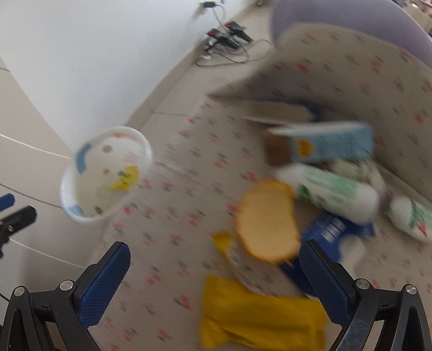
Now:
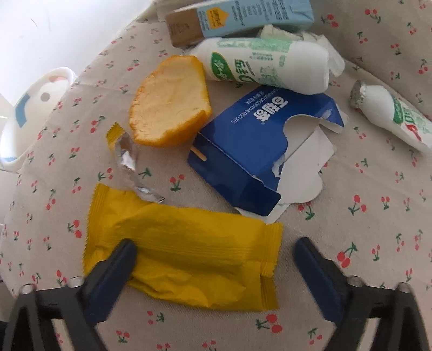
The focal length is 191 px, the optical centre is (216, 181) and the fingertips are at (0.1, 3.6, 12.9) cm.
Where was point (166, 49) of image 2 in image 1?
[249, 150]
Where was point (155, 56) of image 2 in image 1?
[240, 156]
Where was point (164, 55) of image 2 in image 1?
[250, 157]
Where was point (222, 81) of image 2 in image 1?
[301, 201]
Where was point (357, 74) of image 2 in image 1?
[392, 181]
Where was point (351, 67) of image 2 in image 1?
[389, 175]
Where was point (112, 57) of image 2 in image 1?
[195, 143]
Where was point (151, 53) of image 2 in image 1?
[236, 150]
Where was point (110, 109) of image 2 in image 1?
[209, 207]
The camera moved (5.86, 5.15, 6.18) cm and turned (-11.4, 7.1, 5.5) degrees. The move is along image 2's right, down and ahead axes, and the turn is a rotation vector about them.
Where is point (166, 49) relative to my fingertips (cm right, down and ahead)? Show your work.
Same point in image 1: (249, 150)
Lens distortion: too large to triangulate
Depth ≈ 16.4 cm
Right of the camera ≈ -5.4 cm
Down from the camera ≈ -14.0 cm
From the fingertips = (right, down, depth) − fingertips = (-5.4, -14.0, 16.4) − (0.1, 3.6, 12.9) = (-5.5, -17.6, 3.5) cm
If I closed now, would that point be between the fingertips? no
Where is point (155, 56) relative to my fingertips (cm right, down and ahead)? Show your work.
Same point in image 1: (240, 156)
Lens distortion: too large to triangulate
Depth ≈ 15.9 cm
Right of the camera ≈ -6.3 cm
Down from the camera ≈ -12.8 cm
From the fingertips = (right, down, depth) − fingertips = (-6.3, -12.8, 15.9) − (0.1, 3.6, 12.9) = (-6.4, -16.4, 3.0) cm
If I closed now, would that point be between the fingertips? no
